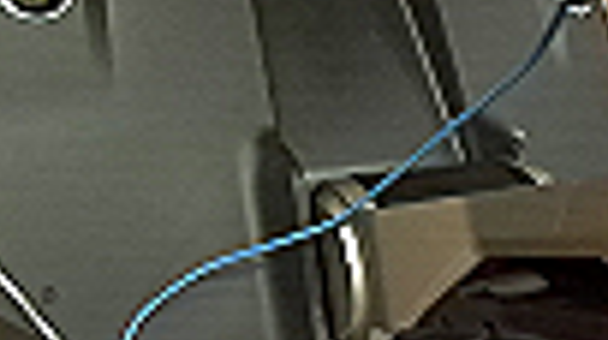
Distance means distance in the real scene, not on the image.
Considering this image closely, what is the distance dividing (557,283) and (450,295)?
0.058 metres

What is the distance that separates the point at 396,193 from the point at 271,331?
0.444ft

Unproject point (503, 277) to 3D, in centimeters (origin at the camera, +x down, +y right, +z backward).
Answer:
(6.2, 11.6, -31.3)

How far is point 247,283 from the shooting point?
1.312 feet

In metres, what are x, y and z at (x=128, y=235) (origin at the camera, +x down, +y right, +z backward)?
(0.048, -0.128, -0.395)

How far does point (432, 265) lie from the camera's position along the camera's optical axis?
0.990ft

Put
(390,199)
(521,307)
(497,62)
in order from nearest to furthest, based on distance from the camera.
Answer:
(521,307) < (390,199) < (497,62)

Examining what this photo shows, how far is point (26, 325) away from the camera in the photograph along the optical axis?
36.1 centimetres

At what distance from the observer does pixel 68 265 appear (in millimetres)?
382

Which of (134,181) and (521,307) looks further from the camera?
(134,181)

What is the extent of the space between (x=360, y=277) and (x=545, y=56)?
36.4cm

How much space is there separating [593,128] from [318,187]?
0.347 metres

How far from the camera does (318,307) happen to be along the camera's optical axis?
0.368 m

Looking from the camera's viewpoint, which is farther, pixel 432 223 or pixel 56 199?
pixel 56 199

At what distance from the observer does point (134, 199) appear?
40.3cm

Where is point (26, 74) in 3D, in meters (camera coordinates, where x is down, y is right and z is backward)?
(-0.071, -0.207, -0.405)

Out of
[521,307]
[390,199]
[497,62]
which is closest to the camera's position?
[521,307]

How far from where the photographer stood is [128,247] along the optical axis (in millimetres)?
393

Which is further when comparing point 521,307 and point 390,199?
point 390,199

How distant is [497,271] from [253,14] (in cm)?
29.3

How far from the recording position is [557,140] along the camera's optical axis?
542mm

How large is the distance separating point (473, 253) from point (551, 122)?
1.068 feet

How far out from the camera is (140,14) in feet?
1.453
